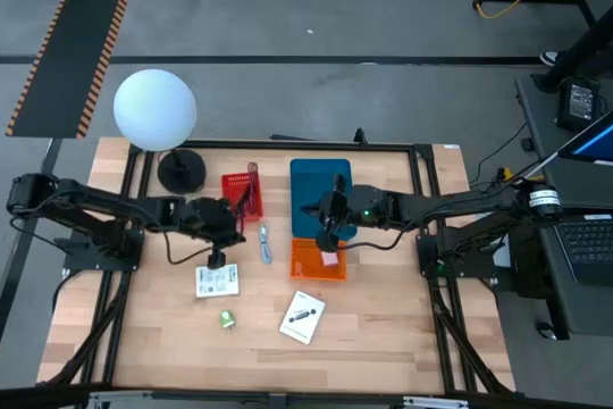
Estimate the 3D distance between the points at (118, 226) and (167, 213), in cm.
20.0
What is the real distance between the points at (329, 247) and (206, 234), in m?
0.295
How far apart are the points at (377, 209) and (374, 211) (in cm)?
0.9
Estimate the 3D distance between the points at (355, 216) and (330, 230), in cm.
7.1
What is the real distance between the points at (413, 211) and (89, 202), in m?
0.660
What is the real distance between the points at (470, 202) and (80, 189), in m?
0.768
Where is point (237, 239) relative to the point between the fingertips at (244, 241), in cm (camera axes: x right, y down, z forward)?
-1.5, -0.9, -2.8
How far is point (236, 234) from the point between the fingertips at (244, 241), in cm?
3.9
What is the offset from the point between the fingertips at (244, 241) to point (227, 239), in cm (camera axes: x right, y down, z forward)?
-3.7, -1.2, -6.4
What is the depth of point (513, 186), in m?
0.692
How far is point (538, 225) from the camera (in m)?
0.698
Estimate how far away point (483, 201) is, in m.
0.696
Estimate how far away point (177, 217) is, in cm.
80.2
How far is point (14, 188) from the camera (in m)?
0.694
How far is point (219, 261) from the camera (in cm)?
85.7
